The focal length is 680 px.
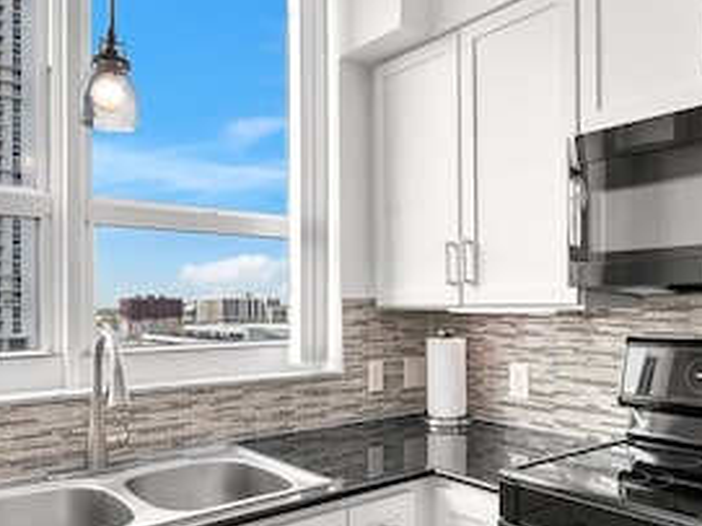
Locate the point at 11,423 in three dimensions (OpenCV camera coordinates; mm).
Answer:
(-873, 420, 1747)

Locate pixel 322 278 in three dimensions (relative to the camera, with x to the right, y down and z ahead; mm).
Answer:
(-102, 67, 2478)

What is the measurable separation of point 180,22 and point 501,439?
5.60ft

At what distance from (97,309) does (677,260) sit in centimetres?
156

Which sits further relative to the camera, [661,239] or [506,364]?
[506,364]

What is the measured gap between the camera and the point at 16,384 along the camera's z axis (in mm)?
1839

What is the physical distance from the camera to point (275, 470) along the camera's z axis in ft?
6.03

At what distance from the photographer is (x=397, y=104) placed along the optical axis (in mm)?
2443

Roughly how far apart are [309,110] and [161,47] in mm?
532

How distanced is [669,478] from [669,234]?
0.56 meters

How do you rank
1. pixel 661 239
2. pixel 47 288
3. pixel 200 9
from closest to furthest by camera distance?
pixel 661 239, pixel 47 288, pixel 200 9

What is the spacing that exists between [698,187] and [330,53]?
4.67 feet

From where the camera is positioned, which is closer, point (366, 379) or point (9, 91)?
point (9, 91)

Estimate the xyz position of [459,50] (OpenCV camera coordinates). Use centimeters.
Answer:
(34, -65, 218)

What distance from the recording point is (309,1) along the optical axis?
252cm

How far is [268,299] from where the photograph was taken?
2.43 meters

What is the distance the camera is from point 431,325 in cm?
267

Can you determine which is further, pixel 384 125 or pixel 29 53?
pixel 384 125

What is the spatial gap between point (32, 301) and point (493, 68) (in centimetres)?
149

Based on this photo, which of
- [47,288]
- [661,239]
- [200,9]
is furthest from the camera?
[200,9]

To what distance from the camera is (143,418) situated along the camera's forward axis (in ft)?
6.42

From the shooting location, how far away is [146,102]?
2.19 m

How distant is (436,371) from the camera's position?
235 cm
